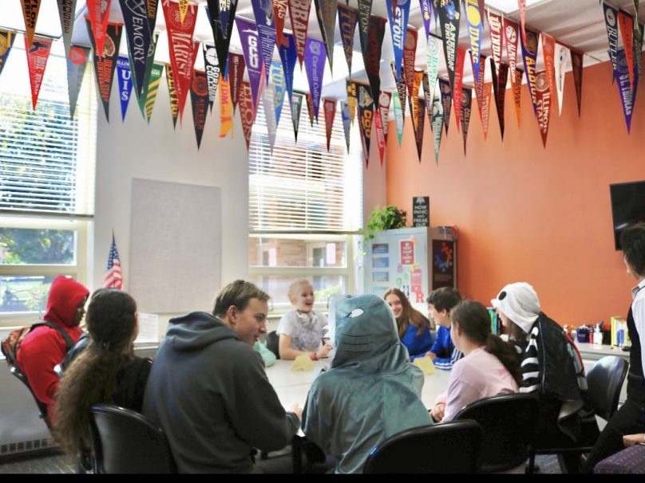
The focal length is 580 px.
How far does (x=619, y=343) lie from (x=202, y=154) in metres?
3.92

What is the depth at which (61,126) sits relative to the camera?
4718 millimetres

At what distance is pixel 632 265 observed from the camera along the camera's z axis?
2.08 metres

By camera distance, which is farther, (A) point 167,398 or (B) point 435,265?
(B) point 435,265

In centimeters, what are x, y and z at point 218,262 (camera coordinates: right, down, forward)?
(-98, 20, 544)

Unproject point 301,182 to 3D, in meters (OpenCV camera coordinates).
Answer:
(-0.23, -0.64, 6.20)

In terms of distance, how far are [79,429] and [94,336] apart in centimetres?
32

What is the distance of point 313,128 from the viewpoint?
6343 millimetres

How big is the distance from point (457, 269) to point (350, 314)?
4.43m

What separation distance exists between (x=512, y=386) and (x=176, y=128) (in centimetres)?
403

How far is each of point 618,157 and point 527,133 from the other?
0.91 m

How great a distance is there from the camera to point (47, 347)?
8.55 ft

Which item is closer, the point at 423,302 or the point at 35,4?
the point at 35,4

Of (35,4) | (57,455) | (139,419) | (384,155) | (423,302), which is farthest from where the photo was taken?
(384,155)

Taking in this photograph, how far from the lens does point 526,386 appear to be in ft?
8.11

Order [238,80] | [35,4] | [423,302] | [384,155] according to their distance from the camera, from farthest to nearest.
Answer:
[384,155], [423,302], [238,80], [35,4]

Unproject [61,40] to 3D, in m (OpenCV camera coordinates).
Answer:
(-2.03, -1.57, 4.54)

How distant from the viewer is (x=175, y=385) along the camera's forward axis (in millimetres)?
1743

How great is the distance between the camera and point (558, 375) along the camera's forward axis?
2.45 metres

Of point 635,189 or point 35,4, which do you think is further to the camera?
point 635,189

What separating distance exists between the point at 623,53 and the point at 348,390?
161 inches

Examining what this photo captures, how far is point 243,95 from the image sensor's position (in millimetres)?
5054

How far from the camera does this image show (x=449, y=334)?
3.94m
